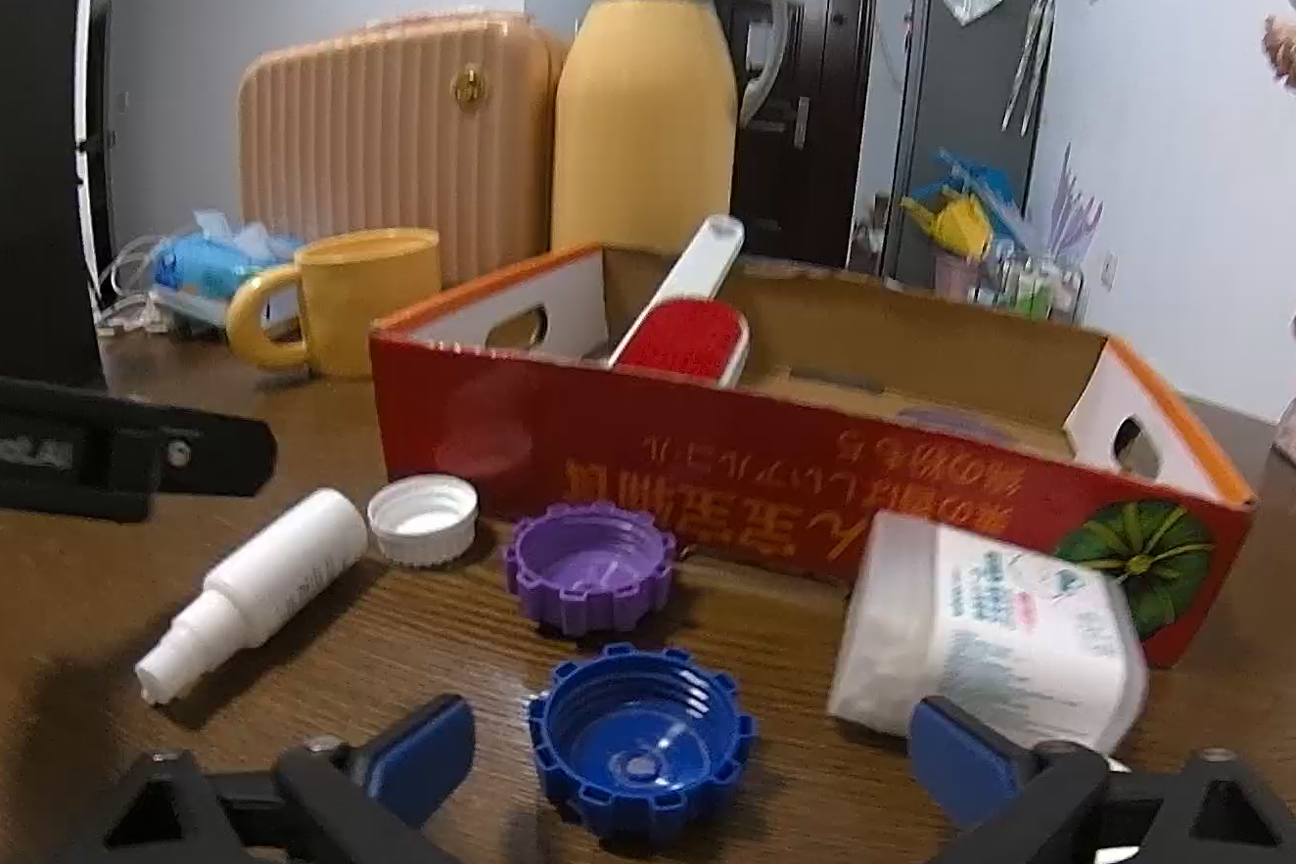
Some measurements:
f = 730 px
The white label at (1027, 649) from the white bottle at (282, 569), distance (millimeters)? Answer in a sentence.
The white label at (1027, 649) and the white bottle at (282, 569) sit about 219 millimeters from each other.
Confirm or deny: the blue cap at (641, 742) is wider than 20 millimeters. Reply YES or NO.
YES
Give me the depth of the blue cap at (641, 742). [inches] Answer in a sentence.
The estimated depth of the blue cap at (641, 742) from the camera is 7.0 inches.
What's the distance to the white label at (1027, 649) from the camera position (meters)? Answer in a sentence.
The distance between the lens and the white label at (1027, 649) is 0.171 meters.
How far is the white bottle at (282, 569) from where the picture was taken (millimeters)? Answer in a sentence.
Along the camera's viewing axis, the white bottle at (282, 569) is 205 millimeters out.
